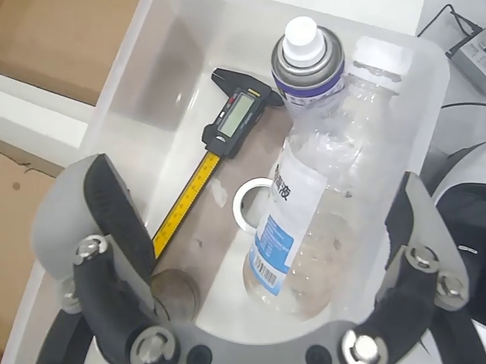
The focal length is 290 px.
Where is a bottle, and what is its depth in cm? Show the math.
Pixel: (289, 270)
Endpoints: (290, 314), (381, 41)
Size in pixels = sqrt((381 - 290)^2 + (314 - 41)^2) = 288 px
True size ≈ 17.4 cm
Depth = focal length * true size / size in pixels = 290 * 17.4 / 288 = 17.5 cm
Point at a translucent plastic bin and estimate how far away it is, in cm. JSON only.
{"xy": [160, 96], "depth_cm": 23.5}
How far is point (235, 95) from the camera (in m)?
0.254
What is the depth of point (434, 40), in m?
0.982
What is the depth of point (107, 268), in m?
0.079
